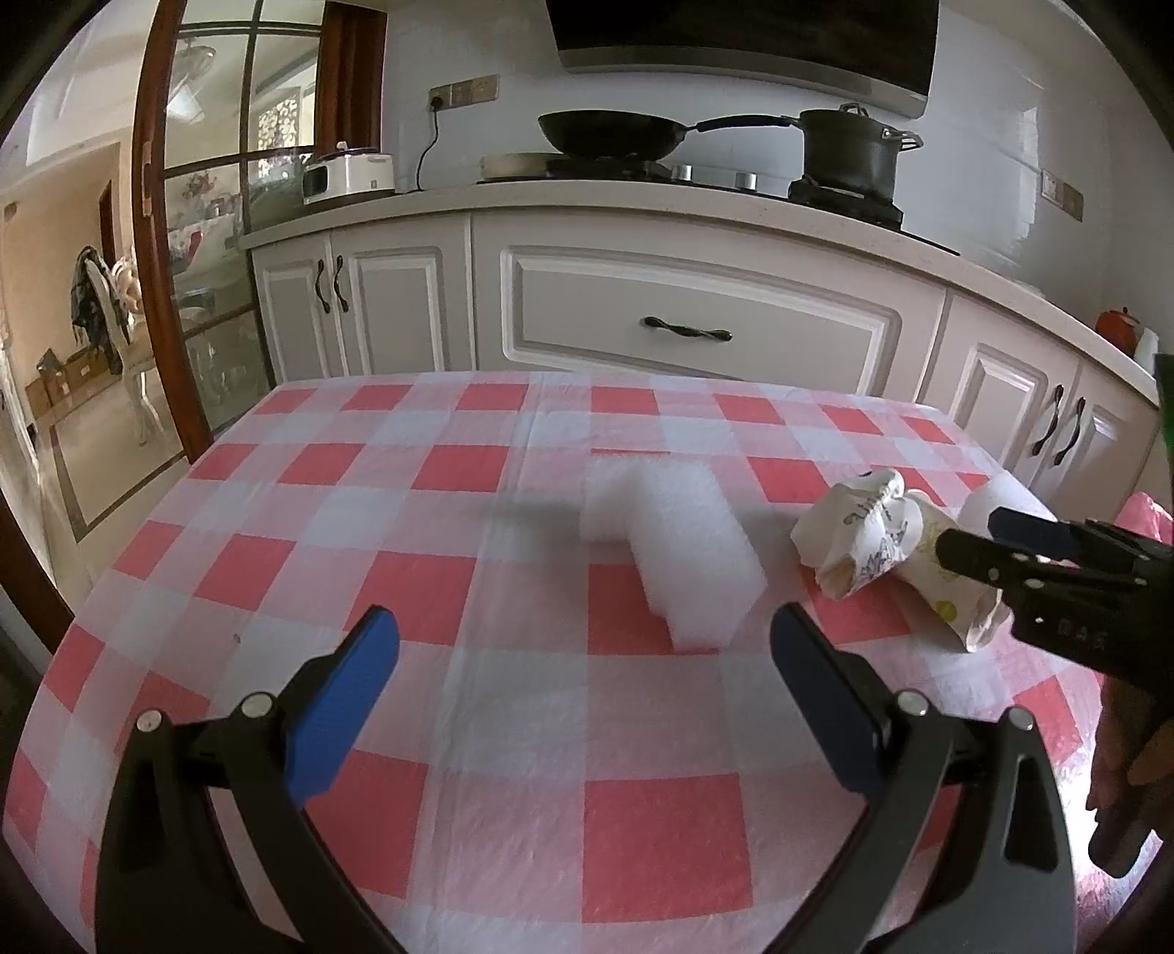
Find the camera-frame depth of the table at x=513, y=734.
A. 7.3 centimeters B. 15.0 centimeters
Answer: B.
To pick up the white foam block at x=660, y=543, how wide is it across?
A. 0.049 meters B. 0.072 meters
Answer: A.
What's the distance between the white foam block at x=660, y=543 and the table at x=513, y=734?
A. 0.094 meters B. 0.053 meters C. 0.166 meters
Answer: A.
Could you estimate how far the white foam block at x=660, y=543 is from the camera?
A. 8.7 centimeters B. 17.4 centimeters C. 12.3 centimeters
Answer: B.
